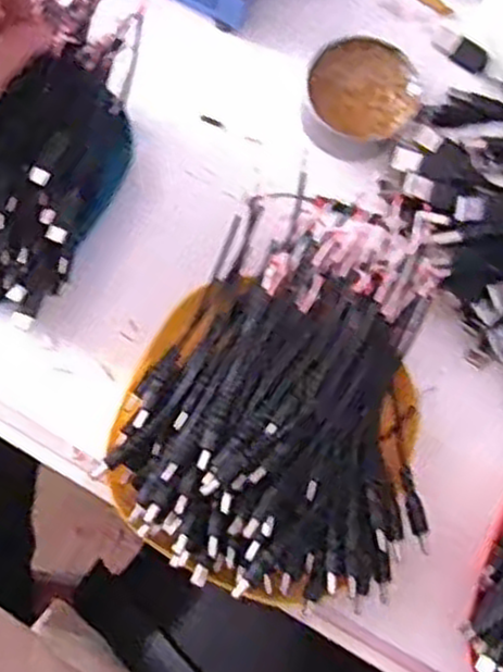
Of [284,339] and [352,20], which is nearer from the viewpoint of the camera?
[284,339]

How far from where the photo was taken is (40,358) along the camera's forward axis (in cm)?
43.0

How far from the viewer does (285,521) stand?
36.2 centimetres

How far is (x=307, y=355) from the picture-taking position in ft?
1.241

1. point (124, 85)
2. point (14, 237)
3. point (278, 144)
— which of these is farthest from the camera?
point (278, 144)

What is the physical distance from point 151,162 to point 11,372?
0.137 m

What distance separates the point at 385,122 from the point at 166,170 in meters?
0.126

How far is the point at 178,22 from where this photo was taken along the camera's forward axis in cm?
46.5

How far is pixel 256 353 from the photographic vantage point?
385 millimetres

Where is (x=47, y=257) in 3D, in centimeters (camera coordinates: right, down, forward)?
(-9.9, -3.8, 39.0)

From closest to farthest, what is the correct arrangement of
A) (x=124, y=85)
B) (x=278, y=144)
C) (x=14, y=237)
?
(x=14, y=237)
(x=124, y=85)
(x=278, y=144)

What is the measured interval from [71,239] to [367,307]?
0.146 meters

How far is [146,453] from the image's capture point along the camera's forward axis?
15.18 inches

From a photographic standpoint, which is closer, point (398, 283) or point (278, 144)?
point (398, 283)

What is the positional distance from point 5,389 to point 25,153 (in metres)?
0.125

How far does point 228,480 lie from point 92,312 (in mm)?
133

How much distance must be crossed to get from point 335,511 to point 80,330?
0.535 feet

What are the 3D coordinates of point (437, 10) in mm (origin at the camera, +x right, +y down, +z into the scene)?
(112, -197, 485)

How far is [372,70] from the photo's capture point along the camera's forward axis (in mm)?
458

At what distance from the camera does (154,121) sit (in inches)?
17.65

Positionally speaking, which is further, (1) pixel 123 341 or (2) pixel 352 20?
(2) pixel 352 20

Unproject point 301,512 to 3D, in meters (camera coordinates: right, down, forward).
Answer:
(0.021, 0.077, 0.366)

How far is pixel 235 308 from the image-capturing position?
0.400 metres
